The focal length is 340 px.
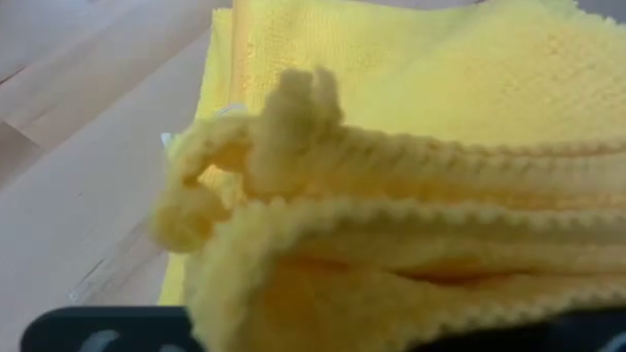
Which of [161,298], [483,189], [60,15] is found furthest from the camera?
[60,15]

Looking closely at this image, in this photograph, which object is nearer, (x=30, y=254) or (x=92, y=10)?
(x=30, y=254)

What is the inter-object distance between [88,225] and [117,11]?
0.10 m

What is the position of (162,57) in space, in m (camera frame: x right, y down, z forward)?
(-0.064, -0.051, 0.144)

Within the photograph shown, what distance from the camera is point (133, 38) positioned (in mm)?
147

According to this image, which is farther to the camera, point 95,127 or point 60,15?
point 60,15

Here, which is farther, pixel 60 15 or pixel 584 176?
pixel 60 15

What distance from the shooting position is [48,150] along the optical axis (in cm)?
11.8

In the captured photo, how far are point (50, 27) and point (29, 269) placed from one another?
10.8 cm

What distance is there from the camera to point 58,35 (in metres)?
0.14

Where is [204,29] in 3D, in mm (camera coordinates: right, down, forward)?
(-50, -67, 154)

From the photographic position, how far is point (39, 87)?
0.13 metres

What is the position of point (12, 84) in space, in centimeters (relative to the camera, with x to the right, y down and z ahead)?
(-11.6, -3.5, 13.0)

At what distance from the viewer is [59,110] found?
0.414 ft

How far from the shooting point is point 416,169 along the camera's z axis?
0.06 metres

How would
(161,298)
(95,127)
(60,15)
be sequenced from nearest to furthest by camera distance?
(161,298), (95,127), (60,15)

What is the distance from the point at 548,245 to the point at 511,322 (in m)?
0.03

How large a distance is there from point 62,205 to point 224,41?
85mm

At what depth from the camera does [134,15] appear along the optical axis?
15.4 cm

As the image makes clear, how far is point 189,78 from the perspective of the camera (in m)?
0.14

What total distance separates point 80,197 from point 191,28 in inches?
3.48

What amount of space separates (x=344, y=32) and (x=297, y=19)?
0.02 meters

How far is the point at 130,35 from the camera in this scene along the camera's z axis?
0.486 feet
